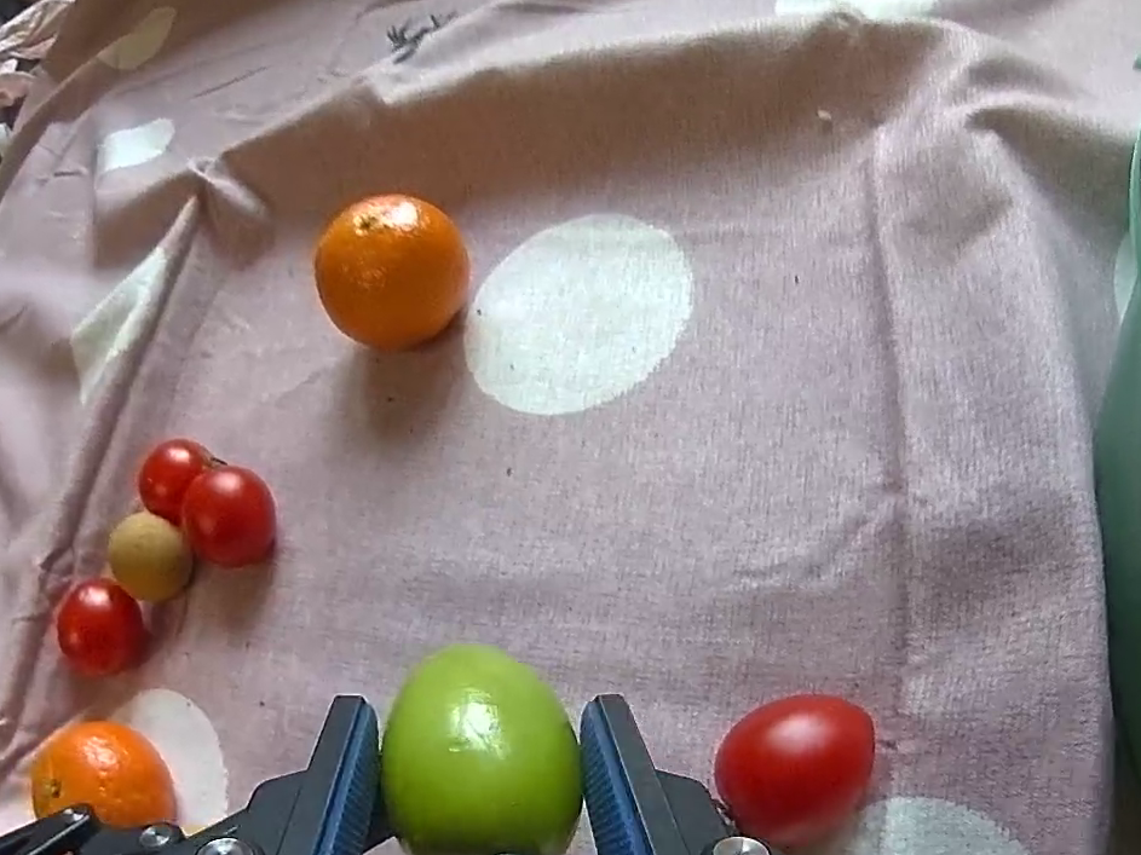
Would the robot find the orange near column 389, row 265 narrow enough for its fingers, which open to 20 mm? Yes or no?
no
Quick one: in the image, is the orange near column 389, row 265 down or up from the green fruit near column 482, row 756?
up
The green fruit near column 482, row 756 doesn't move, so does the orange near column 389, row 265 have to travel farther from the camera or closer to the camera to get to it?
closer
